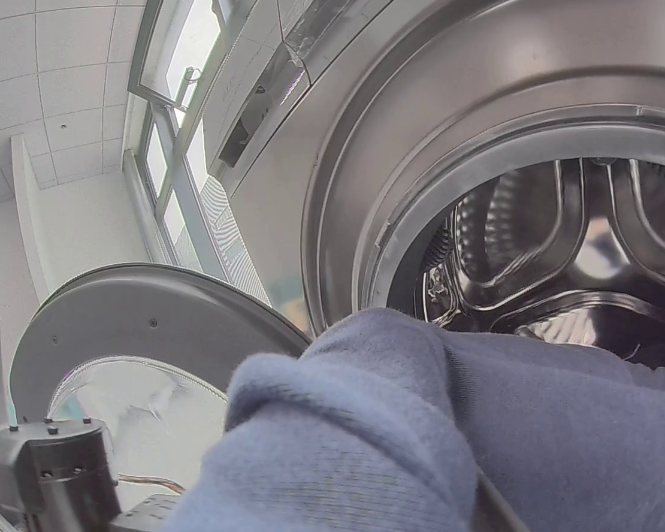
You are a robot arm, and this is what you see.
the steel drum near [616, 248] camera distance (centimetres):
28.7
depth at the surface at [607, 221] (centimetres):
28.7
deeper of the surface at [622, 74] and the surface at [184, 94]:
surface at [184, 94]
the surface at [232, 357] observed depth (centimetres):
26.4
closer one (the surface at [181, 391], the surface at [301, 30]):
surface at [301, 30]
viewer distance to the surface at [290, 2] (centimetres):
18.3
